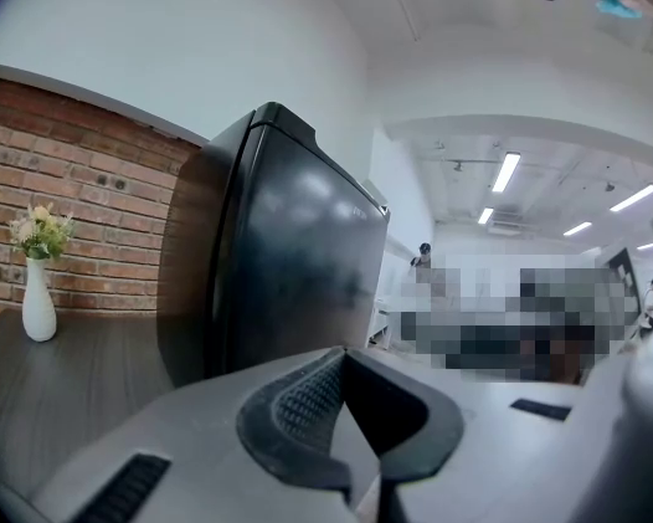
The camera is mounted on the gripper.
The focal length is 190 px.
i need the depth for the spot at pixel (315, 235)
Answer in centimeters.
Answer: It's 24.7 centimeters away.
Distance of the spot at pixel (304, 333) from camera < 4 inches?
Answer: No
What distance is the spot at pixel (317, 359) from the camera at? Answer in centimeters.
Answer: Its depth is about 9.2 centimeters.
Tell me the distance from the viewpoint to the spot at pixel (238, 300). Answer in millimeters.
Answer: 177 millimeters from the camera.
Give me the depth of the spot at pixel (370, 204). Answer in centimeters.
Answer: 36.1 centimeters or so.
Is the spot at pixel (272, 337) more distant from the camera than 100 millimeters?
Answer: Yes
